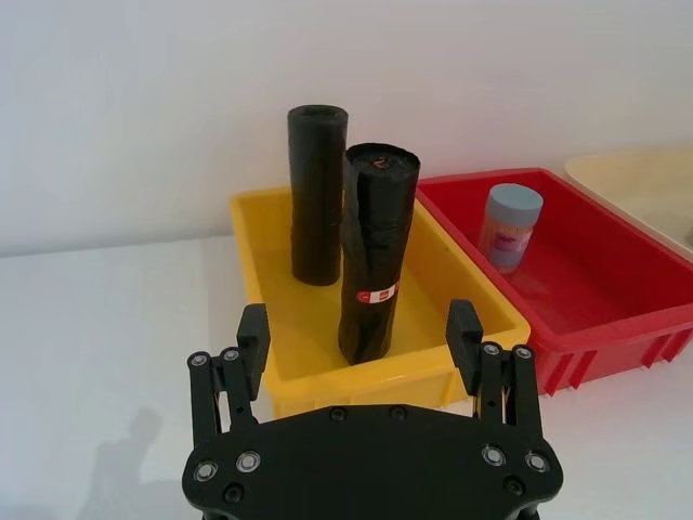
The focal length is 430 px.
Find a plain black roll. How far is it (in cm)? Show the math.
Pixel: (315, 194)
Edge pixels: (317, 105), (317, 285)
Span in pixels = 285 - 105 = 180 px
True span ≈ 16.5 cm
Depth = focal length · true span / span in pixels = 430 · 16.5 / 180 = 39.4 cm
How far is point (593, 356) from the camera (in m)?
0.296
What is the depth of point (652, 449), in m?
0.295
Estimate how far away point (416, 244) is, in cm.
41.8
